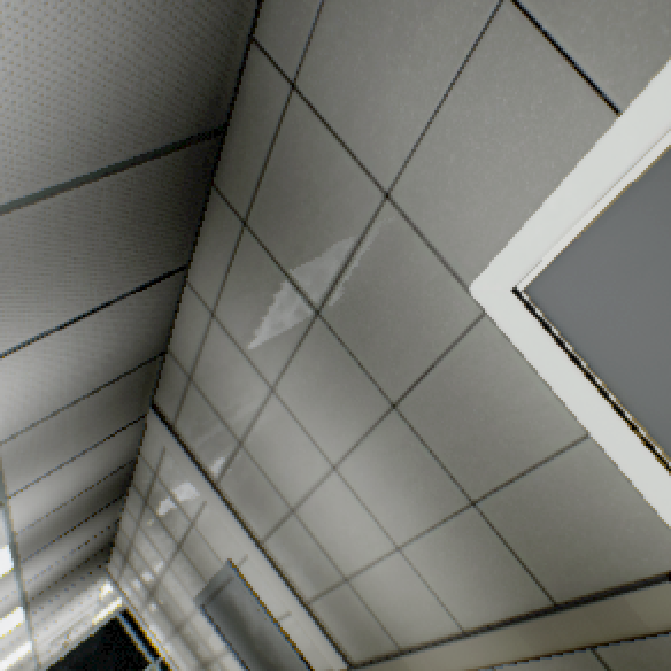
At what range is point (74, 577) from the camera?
29.7 ft

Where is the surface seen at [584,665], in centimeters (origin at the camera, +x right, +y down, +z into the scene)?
(98, 128, 281)

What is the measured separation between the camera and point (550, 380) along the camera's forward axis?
214 cm

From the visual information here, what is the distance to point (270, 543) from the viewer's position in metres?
4.92

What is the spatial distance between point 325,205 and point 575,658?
1991 millimetres

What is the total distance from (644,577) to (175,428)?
3.55 meters

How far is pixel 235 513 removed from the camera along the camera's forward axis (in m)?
5.10

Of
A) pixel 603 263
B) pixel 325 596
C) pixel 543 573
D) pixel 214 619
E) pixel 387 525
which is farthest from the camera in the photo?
pixel 214 619

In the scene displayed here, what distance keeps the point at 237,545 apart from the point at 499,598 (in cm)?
280

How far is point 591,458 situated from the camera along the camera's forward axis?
7.23 feet

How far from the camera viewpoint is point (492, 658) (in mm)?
3250

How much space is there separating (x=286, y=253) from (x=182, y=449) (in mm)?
2577

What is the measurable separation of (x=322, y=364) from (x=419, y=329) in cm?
75

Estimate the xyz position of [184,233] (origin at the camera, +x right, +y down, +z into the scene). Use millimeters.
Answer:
(-634, -460, 3360)

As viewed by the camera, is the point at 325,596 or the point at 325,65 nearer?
the point at 325,65

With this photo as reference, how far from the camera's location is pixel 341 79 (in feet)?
7.32

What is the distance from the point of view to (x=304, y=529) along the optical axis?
435 cm

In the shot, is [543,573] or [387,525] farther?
[387,525]

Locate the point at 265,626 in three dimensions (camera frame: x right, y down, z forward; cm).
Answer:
(-48, 220, 593)

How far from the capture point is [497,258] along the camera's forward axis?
80.9 inches

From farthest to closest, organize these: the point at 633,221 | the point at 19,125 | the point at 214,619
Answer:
the point at 214,619, the point at 19,125, the point at 633,221

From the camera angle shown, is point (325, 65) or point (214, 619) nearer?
point (325, 65)

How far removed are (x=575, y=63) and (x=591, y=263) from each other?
1.66 ft
